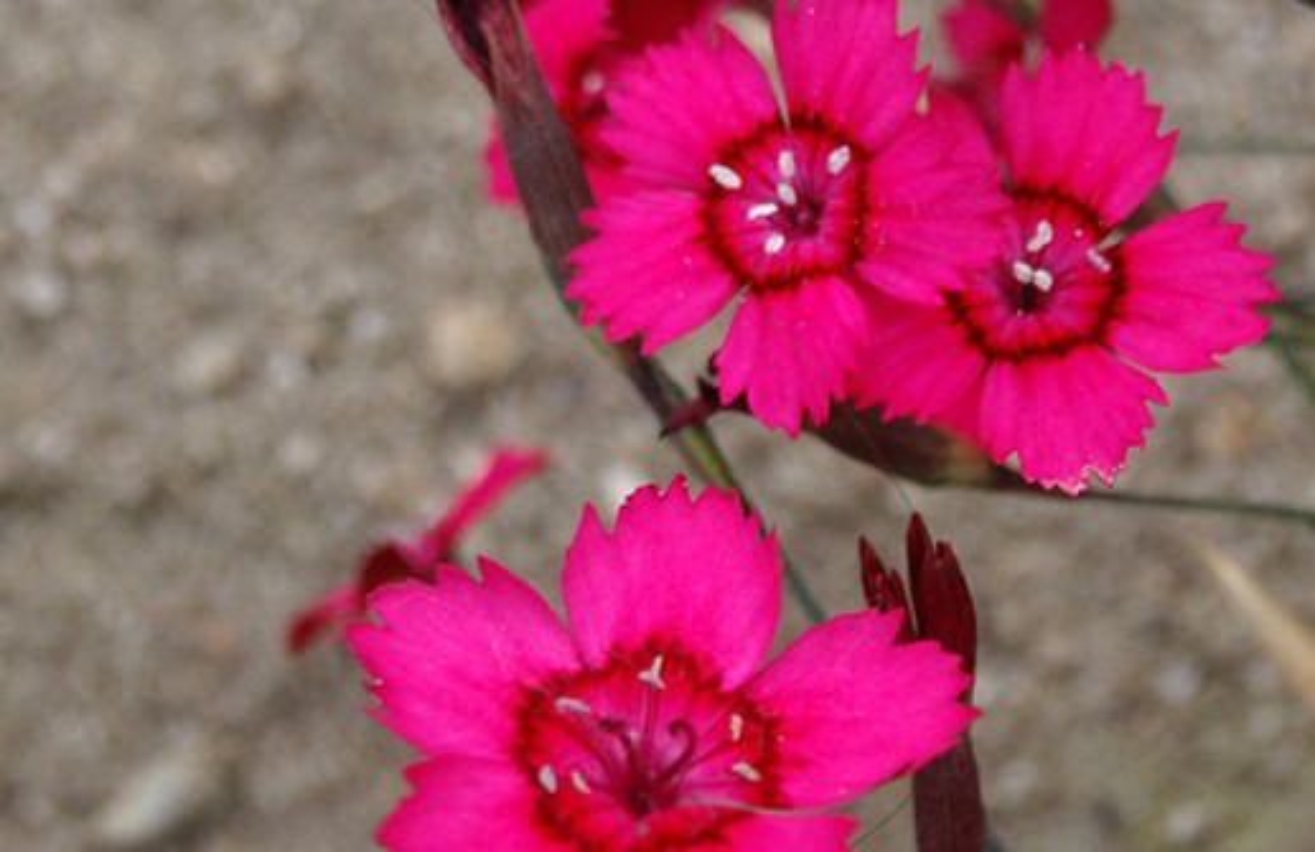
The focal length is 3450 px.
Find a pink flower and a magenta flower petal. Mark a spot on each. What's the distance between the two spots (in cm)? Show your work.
Pink flower: pixel (1074, 288), depth ≈ 14.5 cm
Magenta flower petal: pixel (446, 654), depth ≈ 14.0 cm
Offset in the image plane ≈ 3.0 cm
Depth offset = 14.5 − 14.0 = 0.5 cm
Total distance = √(offset in the image plane² + depth offset²) = √(3.0² + 0.5²) = 3.0 cm
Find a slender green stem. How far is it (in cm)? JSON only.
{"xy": [802, 591], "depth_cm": 16.7}
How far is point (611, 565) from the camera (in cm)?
14.3
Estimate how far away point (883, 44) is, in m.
0.142
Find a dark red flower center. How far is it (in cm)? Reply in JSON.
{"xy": [1044, 283], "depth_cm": 14.5}
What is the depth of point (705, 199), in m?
0.146
